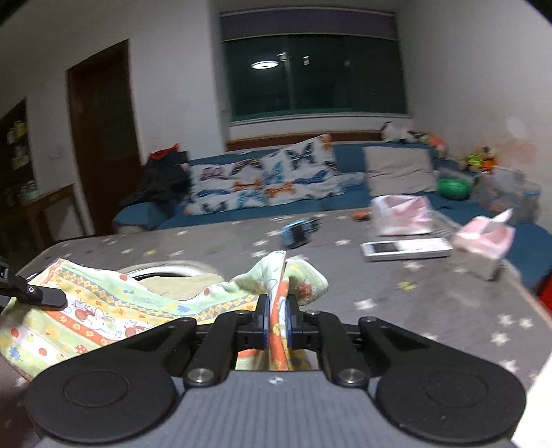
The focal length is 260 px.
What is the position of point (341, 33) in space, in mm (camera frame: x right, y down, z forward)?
(723, -2295, 2114)

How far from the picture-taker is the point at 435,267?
350 millimetres

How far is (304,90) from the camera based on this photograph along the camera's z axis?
8.058 ft

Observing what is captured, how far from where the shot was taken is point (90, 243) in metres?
0.62

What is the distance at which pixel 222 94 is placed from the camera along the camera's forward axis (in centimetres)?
212.8

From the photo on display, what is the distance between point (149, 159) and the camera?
179.7cm

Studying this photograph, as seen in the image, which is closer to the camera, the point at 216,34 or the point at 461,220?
the point at 461,220

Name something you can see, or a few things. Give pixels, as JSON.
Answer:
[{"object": "cloth", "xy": [103, 310]}]

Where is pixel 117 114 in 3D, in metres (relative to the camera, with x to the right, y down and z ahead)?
(-1.538, -1.207, 1.925)

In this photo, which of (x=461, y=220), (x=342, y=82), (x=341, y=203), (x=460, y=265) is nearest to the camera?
(x=460, y=265)

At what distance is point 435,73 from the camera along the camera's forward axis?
5.670 feet

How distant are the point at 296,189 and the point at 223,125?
97.3 centimetres

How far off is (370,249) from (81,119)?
116.03 inches

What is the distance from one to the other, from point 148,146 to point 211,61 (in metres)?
0.94

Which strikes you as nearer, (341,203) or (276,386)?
(276,386)

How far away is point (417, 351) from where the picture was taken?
61 millimetres

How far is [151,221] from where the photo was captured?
1475 mm

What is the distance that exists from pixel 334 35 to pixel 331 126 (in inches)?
45.57
